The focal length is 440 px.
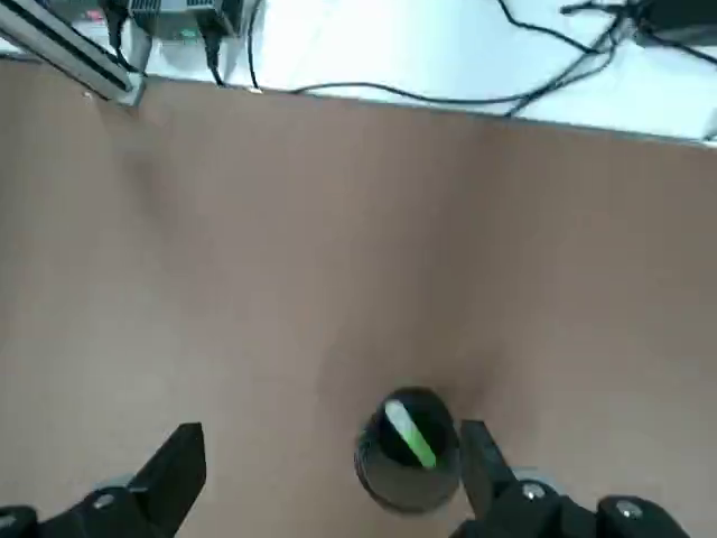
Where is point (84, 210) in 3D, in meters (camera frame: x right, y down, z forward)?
(-0.354, -0.078, 0.553)

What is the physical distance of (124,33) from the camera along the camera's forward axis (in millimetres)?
567

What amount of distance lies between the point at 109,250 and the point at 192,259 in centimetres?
11.6

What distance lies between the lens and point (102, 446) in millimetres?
513

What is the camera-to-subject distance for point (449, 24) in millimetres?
494

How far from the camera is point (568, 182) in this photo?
1.469 feet

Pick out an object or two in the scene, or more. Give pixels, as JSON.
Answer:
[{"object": "black pen holder", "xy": [408, 451]}]

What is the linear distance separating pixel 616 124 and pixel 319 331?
1.257 feet

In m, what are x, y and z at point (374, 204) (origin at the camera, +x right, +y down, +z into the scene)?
(0.016, -0.074, 0.484)

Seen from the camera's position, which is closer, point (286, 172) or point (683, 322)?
point (683, 322)

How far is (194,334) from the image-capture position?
50.7cm

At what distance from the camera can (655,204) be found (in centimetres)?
42.9

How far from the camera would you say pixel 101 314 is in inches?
20.97

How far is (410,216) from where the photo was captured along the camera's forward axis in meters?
0.47

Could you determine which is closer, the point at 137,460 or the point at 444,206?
the point at 444,206

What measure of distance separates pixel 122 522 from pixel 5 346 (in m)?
0.62

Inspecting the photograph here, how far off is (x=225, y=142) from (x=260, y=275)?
0.17 m

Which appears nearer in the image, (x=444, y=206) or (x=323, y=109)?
(x=444, y=206)
